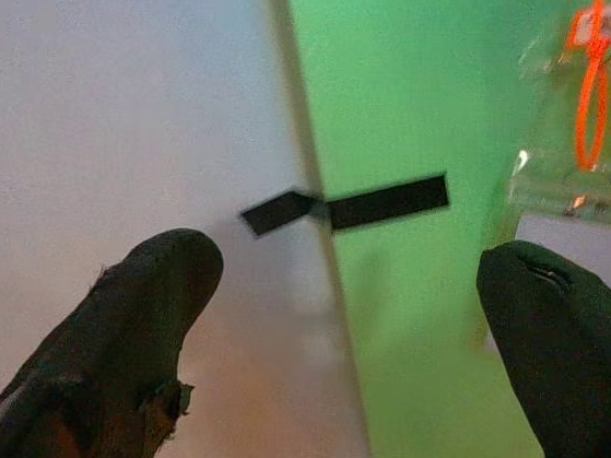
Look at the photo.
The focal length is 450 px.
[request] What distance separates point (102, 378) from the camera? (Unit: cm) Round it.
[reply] Approx. 6 cm.
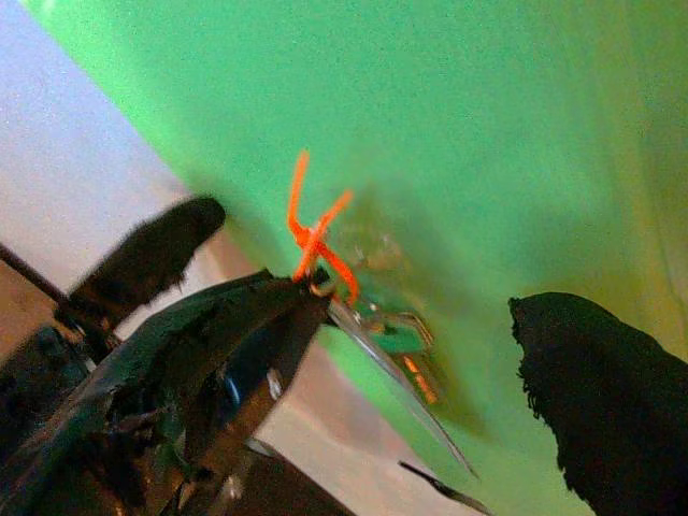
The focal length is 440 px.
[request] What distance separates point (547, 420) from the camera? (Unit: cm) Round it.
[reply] Approx. 8 cm.
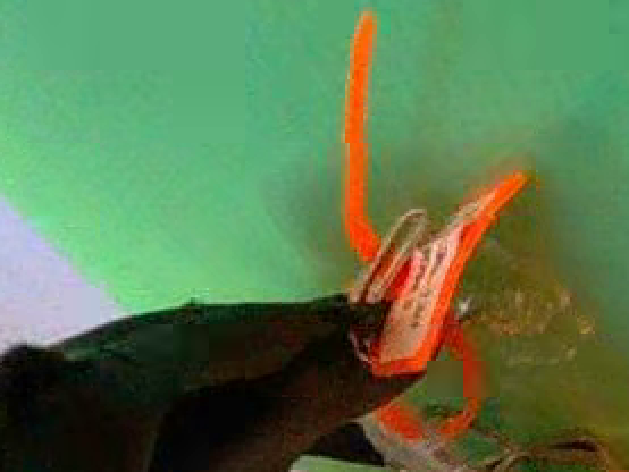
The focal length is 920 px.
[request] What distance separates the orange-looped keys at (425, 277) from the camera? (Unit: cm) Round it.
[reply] Approx. 11 cm.
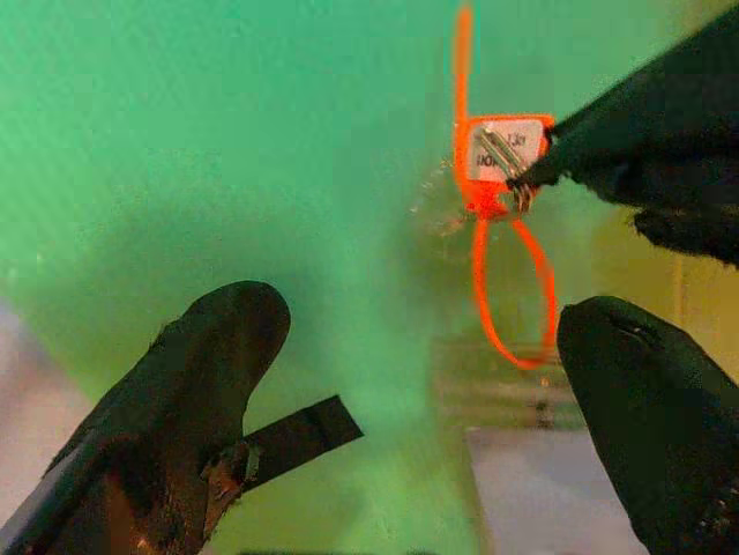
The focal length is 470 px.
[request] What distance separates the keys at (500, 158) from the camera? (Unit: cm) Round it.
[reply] Approx. 11 cm.
